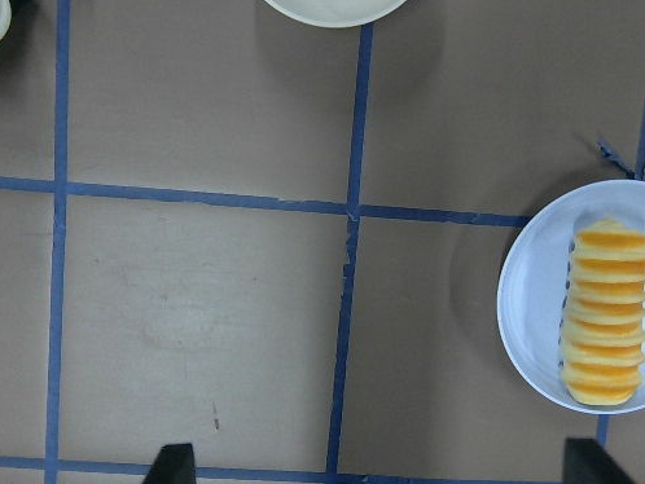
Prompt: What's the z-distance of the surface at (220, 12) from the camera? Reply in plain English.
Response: That's 479 mm.

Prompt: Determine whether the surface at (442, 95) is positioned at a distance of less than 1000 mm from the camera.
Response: yes

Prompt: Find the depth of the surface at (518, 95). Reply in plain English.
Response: That's 499 mm.

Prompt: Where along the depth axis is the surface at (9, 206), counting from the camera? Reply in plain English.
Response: It's roughly 491 mm from the lens.

